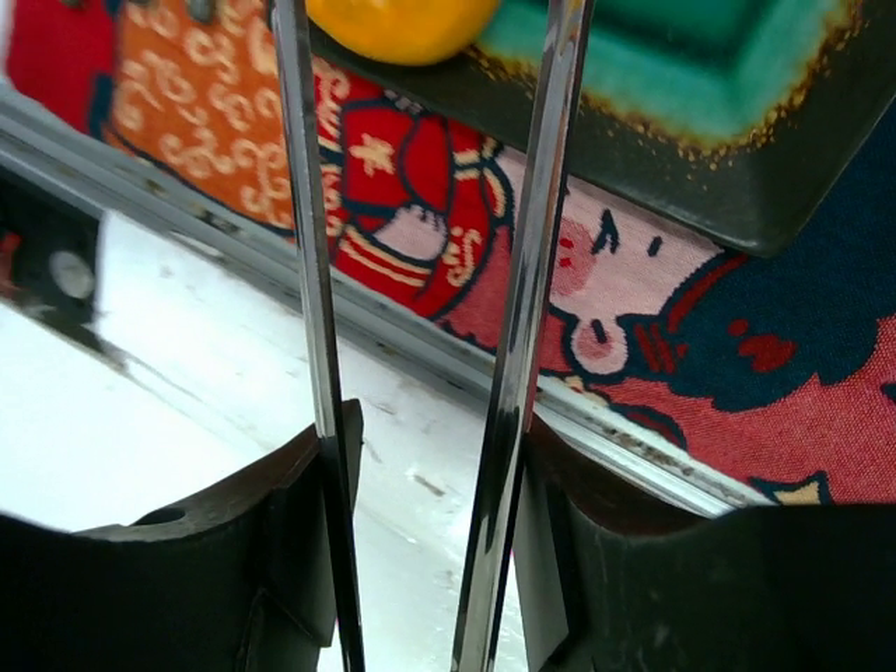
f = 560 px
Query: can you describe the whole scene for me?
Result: two shiny metal gripper fingers reach up from dark mounts at the bottom of the view. beyond them is a red, orange, pink and navy cloth printed with cartoon figures, with a green dish that has a dark, speckled rim resting on it and a rounded yellow-orange object nearby. a metal edge runs diagonally along the cloth, with a scuffed white surface on the other side.
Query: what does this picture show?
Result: a gripper with two shiny metal fingers is held over a colourful cartoon-print cloth, with a dark-rimmed green dish and something yellow-orange at the top.
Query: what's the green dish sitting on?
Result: it's sitting on the cloth with the cartoon print.
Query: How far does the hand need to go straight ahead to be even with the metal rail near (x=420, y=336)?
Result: approx. 82 millimetres
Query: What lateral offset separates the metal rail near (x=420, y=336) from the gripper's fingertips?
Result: left by 8 millimetres
